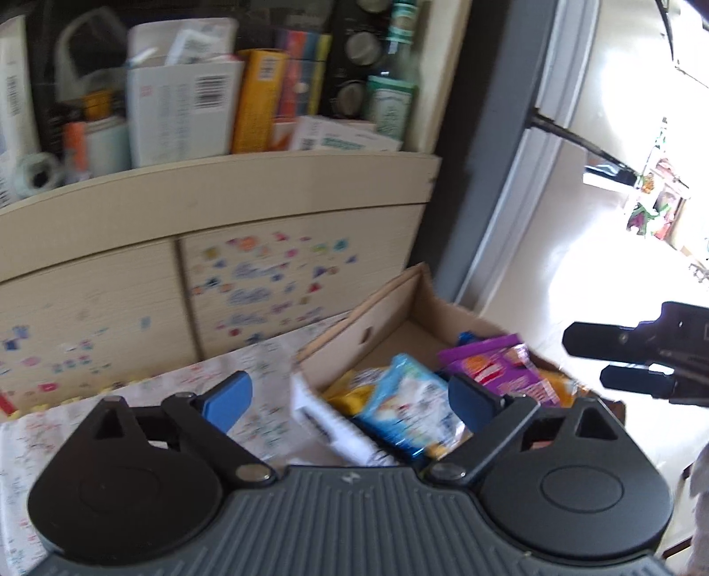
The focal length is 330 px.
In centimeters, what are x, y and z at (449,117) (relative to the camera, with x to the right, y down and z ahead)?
(13.1, -23.7, 37.7)

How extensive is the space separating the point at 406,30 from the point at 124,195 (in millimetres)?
303

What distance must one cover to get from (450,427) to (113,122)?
0.348 meters

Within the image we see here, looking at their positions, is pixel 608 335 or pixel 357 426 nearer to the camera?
pixel 608 335

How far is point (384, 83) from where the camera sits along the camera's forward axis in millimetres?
287

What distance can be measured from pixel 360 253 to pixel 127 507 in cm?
33.8

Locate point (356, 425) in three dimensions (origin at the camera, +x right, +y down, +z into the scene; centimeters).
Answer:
(0.5, 9.8, 23.7)

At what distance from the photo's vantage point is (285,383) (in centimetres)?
32.4

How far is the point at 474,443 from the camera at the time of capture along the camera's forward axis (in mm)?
67

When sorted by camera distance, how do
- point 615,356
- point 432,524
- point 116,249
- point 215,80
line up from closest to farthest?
point 432,524
point 615,356
point 215,80
point 116,249

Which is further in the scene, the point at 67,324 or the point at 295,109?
the point at 295,109

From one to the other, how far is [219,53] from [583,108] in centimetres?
33.4

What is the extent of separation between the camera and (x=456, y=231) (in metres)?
0.433

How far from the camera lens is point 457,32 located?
240mm

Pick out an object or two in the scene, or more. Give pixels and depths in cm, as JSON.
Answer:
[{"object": "bottle", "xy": [395, 89], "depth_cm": 29.0}, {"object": "open cardboard box", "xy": [381, 310], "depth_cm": 32.8}, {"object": "patterned cloth", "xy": [272, 394], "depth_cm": 31.1}, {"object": "cream cabinet", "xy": [222, 213], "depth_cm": 24.7}, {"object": "purple snack bag", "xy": [496, 372], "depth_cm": 26.0}, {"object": "light-blue snack bag", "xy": [408, 408], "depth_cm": 22.9}]

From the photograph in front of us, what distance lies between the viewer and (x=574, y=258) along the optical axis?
48.9cm

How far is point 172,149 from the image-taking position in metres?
0.199

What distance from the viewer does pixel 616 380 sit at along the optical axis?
14.5cm
